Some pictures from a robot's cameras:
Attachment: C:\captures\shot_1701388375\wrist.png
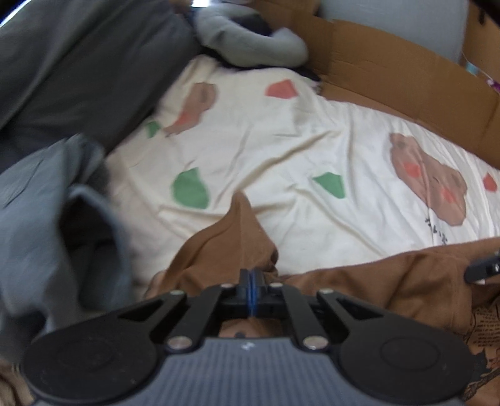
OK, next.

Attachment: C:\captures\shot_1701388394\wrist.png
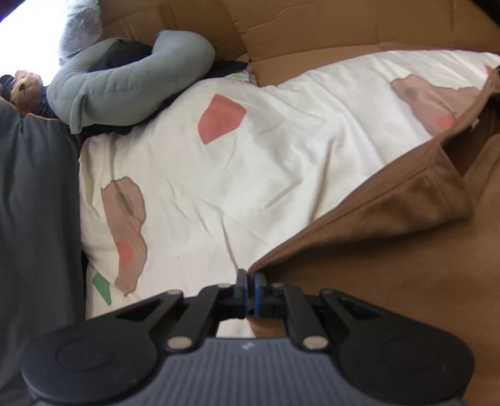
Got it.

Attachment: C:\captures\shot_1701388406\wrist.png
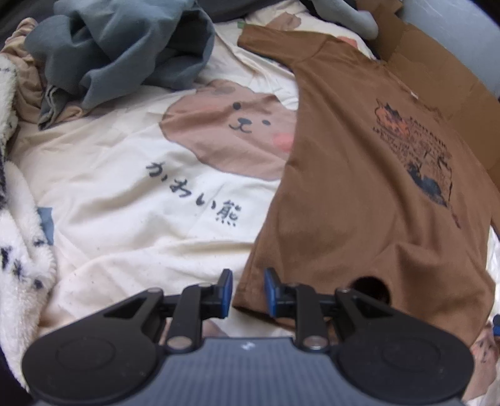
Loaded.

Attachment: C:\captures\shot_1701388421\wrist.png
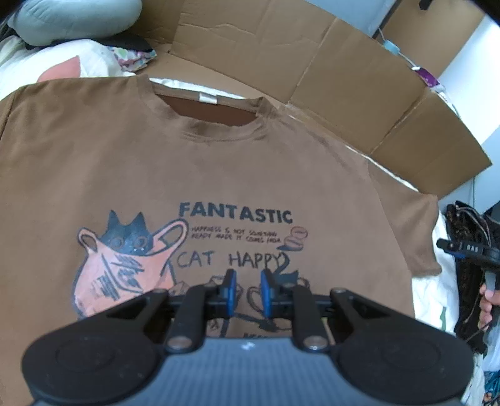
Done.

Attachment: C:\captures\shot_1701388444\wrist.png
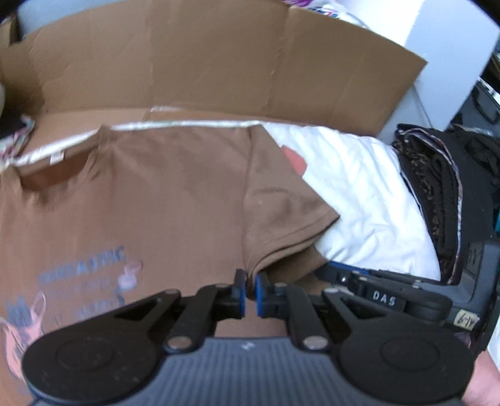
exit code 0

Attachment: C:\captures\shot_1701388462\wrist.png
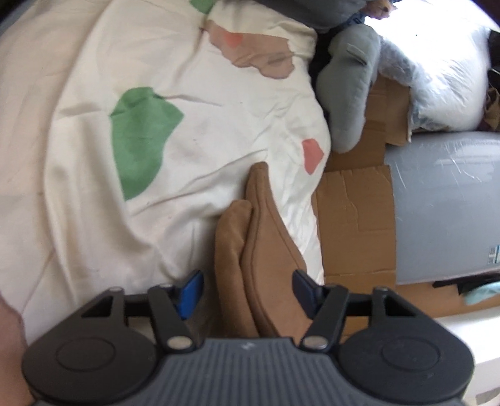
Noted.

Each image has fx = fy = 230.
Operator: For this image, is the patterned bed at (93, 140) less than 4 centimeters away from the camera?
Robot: No
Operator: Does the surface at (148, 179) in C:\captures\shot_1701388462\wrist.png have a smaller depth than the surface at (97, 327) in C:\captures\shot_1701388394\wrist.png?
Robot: No
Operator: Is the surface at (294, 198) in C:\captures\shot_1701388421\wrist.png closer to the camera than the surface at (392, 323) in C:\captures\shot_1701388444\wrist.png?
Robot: No
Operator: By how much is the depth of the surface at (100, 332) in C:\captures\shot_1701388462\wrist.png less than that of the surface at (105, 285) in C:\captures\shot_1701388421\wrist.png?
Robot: 9.1 centimeters
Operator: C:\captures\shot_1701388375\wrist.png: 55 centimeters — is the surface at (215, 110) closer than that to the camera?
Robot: Yes
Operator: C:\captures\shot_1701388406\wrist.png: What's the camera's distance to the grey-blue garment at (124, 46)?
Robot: 18.5 centimeters
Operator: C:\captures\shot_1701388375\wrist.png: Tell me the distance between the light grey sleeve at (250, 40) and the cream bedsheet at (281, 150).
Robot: 27.7 centimeters
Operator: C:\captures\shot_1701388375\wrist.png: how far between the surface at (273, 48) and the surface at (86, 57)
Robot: 38.9 centimeters
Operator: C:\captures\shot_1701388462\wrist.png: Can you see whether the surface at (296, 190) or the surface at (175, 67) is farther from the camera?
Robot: The surface at (296, 190)
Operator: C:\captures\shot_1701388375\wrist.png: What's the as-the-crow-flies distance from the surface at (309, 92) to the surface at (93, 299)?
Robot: 53.4 centimeters
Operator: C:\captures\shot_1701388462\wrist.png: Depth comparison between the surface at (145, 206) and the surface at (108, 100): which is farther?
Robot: The surface at (145, 206)
